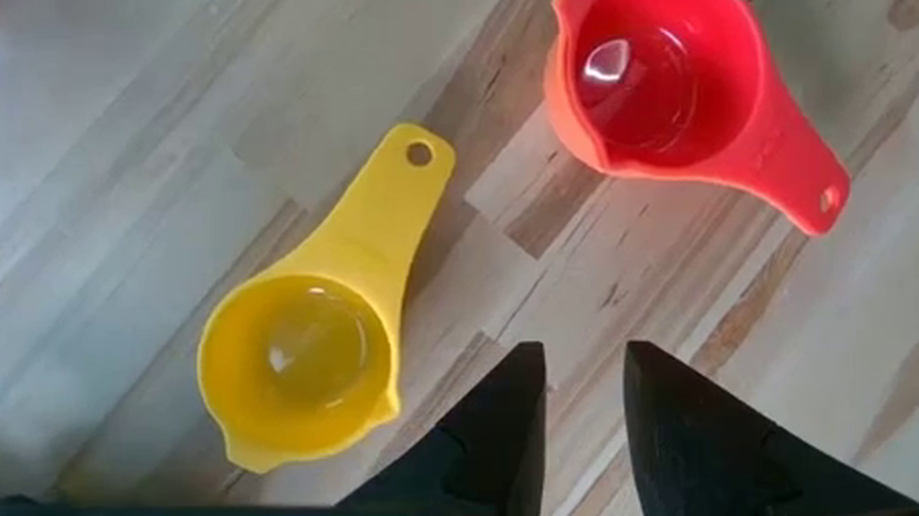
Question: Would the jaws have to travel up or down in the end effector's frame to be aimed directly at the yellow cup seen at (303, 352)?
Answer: Down.

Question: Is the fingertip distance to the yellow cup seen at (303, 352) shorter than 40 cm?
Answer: Yes.

